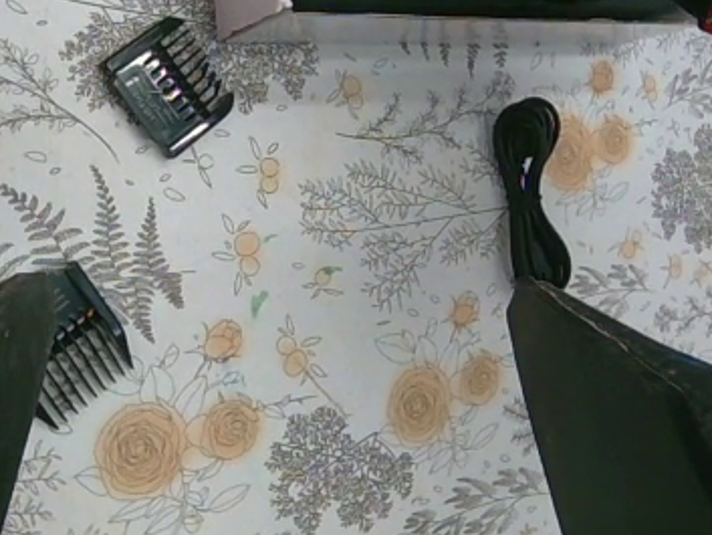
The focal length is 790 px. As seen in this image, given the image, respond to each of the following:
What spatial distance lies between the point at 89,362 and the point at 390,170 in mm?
174

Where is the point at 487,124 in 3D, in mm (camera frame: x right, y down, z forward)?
(71, -78, 433)

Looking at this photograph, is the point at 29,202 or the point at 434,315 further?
the point at 434,315

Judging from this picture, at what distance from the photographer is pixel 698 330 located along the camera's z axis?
544 millimetres

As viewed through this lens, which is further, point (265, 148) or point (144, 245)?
point (265, 148)

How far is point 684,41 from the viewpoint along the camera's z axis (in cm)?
52.6

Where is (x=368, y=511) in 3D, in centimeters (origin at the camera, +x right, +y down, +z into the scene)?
(0.5, 11.9, 40.1)

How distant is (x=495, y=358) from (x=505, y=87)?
0.487ft

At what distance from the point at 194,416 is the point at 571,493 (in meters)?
0.245

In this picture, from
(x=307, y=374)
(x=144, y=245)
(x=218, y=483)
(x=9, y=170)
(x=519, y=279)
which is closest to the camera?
(x=9, y=170)

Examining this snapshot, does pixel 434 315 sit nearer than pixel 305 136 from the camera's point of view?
No

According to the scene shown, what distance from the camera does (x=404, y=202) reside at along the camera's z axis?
0.404m

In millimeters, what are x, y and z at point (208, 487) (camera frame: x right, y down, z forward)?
(-65, 96, 352)

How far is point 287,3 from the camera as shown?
290 mm

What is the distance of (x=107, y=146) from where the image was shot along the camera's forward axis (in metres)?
0.318

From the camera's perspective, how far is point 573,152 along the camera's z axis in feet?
1.548

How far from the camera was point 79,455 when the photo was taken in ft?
1.047

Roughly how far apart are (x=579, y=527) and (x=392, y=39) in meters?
0.302

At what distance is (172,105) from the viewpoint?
0.323 metres

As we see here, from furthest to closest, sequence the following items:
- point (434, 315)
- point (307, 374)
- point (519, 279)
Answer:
point (519, 279) → point (434, 315) → point (307, 374)

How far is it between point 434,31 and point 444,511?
0.245 metres

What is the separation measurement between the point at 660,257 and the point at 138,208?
344 millimetres

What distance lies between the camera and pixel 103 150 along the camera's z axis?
0.317 metres
